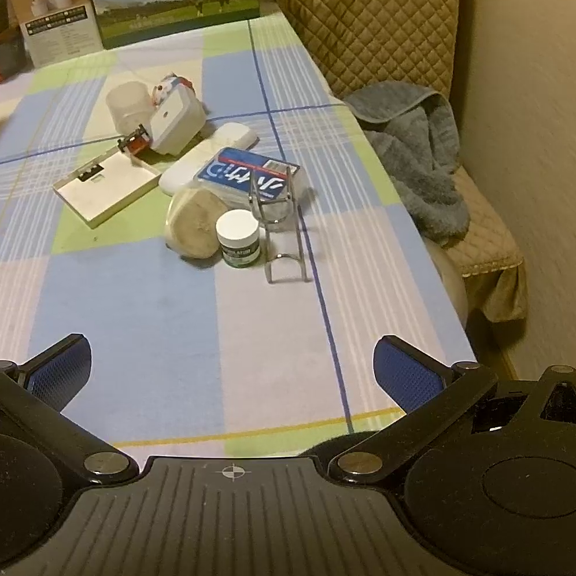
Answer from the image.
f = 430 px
What should the robot do to move the white jar at (238, 229) to where the grey towel at (408, 122) is? Give the distances along the camera's left/right, up/down and forward/back.
[a] left: 0.344m, up: 0.218m, forward: 0.480m
[b] right: 0.344m, up: 0.218m, forward: 0.480m
[c] right: 0.344m, down: 0.218m, forward: 0.480m
[d] left: 0.344m, down: 0.218m, forward: 0.480m
Answer: [b] right: 0.344m, up: 0.218m, forward: 0.480m
Would the white jar be too wide to fit between fingers spread 0.01m apart?
[a] No
[b] Yes
Answer: [b] Yes
